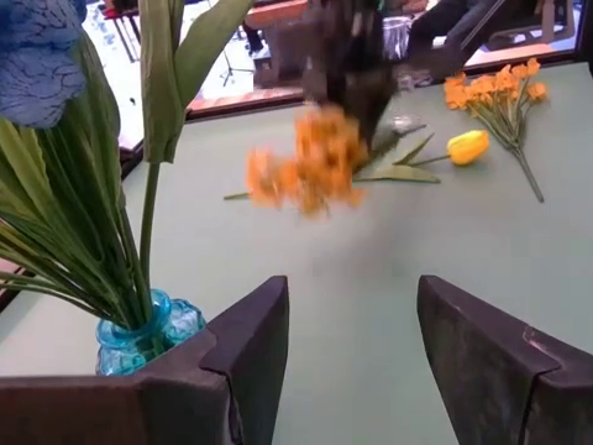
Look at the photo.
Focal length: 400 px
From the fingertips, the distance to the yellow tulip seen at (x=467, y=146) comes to 39.7 cm.
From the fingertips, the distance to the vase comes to 12.9 cm.
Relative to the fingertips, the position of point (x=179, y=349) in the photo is lower.
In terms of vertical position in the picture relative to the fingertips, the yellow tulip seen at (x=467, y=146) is further up.
